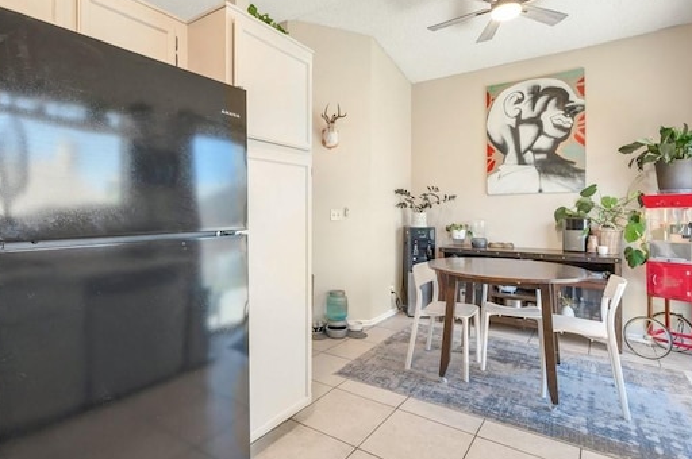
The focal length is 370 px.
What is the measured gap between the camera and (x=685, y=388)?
2681mm

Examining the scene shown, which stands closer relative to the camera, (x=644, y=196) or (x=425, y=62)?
(x=644, y=196)

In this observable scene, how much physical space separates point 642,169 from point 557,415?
260cm

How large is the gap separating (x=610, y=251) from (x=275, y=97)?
3.43 meters

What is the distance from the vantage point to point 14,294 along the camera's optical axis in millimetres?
824

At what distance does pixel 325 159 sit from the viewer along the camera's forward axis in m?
3.87

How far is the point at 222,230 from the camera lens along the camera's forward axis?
1.35 metres

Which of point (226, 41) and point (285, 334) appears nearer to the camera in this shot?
point (226, 41)

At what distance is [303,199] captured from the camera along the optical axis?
83.3 inches

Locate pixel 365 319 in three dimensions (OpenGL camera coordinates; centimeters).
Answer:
(20, -96, -399)

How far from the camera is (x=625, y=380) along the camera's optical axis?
2.83 m

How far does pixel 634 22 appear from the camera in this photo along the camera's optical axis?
3339 millimetres

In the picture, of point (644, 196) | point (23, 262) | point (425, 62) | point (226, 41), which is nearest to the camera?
point (23, 262)

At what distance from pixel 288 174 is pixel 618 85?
11.7 feet

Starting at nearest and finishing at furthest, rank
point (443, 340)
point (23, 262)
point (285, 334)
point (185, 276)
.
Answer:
point (23, 262)
point (185, 276)
point (285, 334)
point (443, 340)

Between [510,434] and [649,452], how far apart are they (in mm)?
650

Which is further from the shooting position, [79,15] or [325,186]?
[325,186]

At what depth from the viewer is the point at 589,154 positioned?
3.81 metres

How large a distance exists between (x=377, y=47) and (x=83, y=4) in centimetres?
308

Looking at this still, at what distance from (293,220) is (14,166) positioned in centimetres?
134

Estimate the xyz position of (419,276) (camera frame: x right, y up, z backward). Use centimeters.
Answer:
(56, -36, -288)

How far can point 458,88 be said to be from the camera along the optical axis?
176 inches

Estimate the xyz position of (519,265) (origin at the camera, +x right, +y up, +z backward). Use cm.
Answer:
(134, -27, -293)
